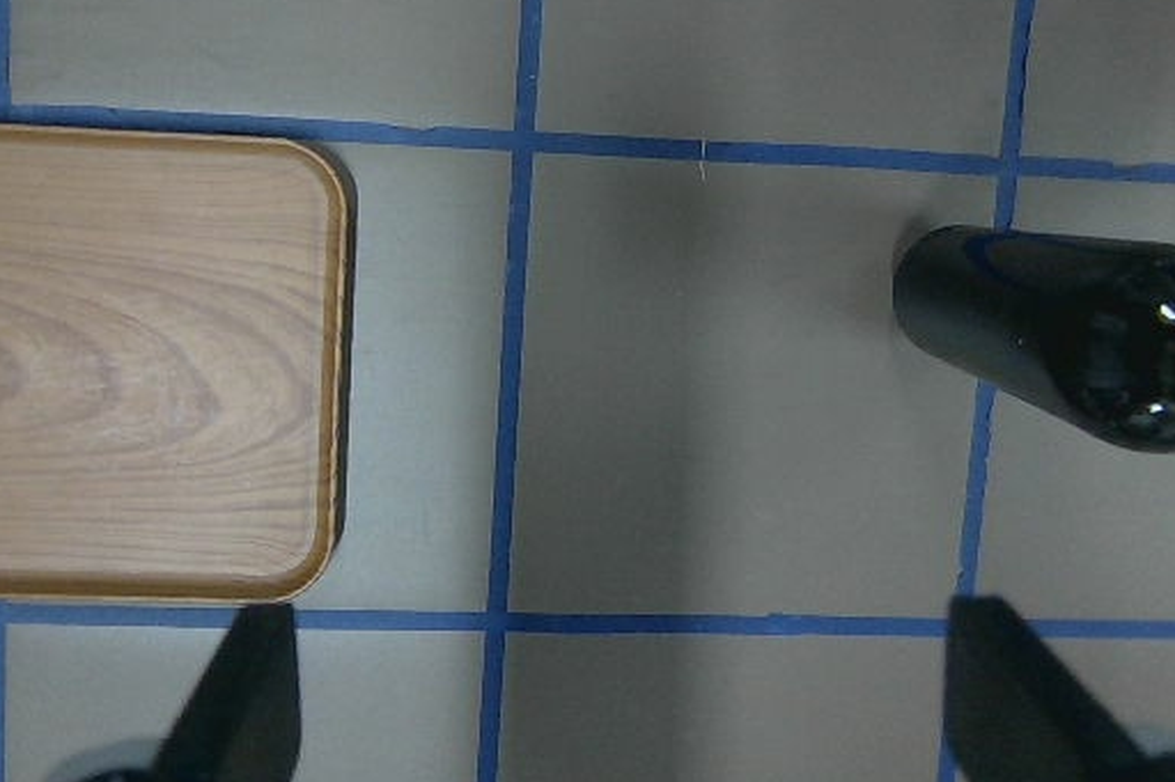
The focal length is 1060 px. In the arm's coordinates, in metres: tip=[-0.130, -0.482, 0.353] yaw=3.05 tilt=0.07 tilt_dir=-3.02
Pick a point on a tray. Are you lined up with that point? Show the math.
Tray: at (69, 338)
Spot straight below the gripper: (505, 296)
Gap right in the image ≈ -0.206 m
Gap up in the image ≈ -0.015 m
Image right, in the arm's axes = (cos(yaw), sin(yaw)) = (cos(3.05), sin(3.05)) = (-0.996, 0.091)
Image up, in the arm's axes = (-sin(yaw), cos(yaw)) = (-0.091, -0.996)
Move = gap right × image right + gap up × image up = -0.206 × (-0.996, 0.091) + (-0.015) × (-0.091, -0.996) = (0.207, -0.004) m
Goal = tip + move = (-0.130, -0.482) + (0.207, -0.004) = (0.077, -0.486) m
Distance to move = √(0.207² + (-0.004)²) = 0.207 m
Lined up (within 0.02 m)? 0.207 ≥ 0.02, so no
